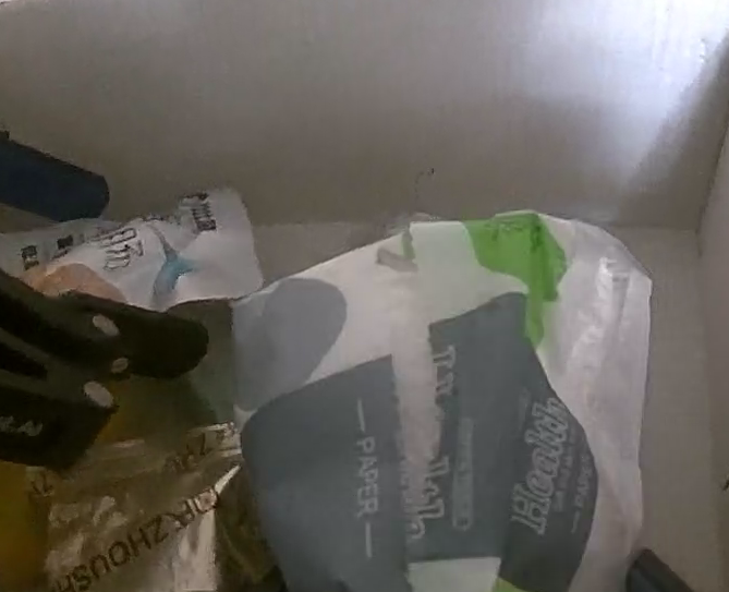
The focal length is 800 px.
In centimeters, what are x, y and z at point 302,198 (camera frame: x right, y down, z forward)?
(-2.2, -3.4, 28.4)

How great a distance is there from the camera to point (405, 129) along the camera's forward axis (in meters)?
0.252

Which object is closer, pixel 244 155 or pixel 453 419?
pixel 453 419

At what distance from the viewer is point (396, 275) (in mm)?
135

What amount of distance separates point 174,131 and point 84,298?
9.6 cm

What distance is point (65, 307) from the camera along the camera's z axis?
0.173 meters

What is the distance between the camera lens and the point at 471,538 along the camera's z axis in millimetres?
105

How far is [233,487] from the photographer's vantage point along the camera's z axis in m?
0.173

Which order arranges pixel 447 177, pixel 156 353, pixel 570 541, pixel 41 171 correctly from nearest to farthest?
1. pixel 570 541
2. pixel 156 353
3. pixel 41 171
4. pixel 447 177

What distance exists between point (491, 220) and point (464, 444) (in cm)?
4.1

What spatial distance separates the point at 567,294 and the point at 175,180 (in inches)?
7.44

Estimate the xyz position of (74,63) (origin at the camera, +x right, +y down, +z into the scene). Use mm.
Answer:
(-95, -75, 242)

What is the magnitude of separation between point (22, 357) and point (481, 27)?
147 mm

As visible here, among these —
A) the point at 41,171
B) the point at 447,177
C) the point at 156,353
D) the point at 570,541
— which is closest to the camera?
the point at 570,541

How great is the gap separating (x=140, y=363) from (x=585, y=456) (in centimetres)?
11.5

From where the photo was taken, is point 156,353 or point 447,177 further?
point 447,177

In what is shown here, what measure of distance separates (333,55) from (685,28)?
0.101 metres

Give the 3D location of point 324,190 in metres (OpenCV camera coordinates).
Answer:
(-0.014, -0.037, 0.280)

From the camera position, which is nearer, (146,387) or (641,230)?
(146,387)

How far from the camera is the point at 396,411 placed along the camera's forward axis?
12.1 centimetres

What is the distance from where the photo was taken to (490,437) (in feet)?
0.367

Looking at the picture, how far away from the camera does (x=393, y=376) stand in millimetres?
125

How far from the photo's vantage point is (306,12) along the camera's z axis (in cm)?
22.1
